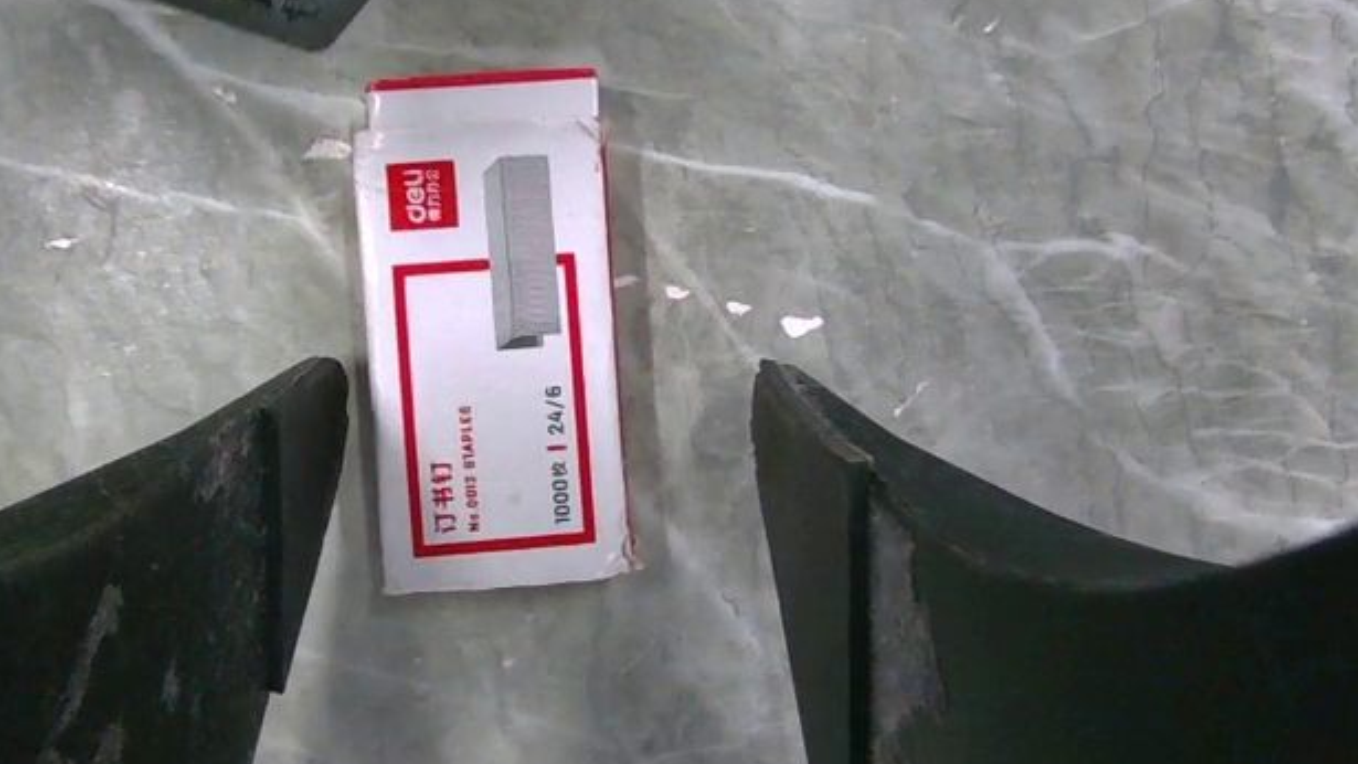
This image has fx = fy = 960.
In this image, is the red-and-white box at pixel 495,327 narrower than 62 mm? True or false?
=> True
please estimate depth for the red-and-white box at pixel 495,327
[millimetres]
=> 141 mm
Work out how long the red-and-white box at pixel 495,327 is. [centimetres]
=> 7.5 cm
